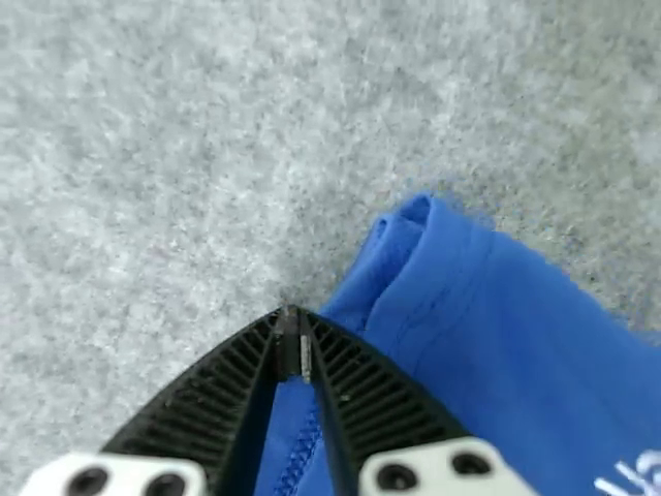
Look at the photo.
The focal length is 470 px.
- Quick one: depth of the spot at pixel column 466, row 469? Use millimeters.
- Maybe 77 mm.
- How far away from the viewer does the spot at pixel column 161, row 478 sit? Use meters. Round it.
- I'd say 0.07 m.
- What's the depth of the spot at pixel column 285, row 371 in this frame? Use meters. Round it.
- 0.12 m or so.
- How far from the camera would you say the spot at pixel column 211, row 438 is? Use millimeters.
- Approximately 84 mm.
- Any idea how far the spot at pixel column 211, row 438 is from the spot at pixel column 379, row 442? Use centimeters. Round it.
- roughly 3 cm
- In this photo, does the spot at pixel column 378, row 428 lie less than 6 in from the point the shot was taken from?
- yes
